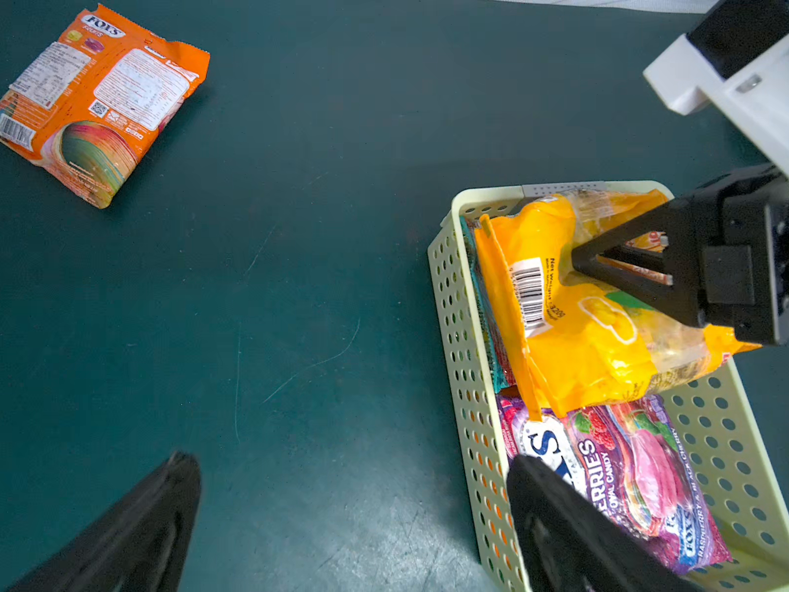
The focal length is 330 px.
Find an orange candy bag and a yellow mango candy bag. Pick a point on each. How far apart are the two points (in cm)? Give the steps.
Orange candy bag: pixel (90, 103), depth ≈ 29.5 cm
Yellow mango candy bag: pixel (593, 348), depth ≈ 19.8 cm
Offset across the image ≈ 42.2 cm
Depth offset = 29.5 - 19.8 = 9.7 cm
Distance = √(offset across the image² + depth offset²) = √(42.2² + 9.7²) = 43.3 cm
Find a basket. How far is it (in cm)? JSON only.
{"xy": [709, 408], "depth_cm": 26.9}
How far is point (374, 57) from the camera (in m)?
0.38
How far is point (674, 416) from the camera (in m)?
0.29
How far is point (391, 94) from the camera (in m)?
0.37
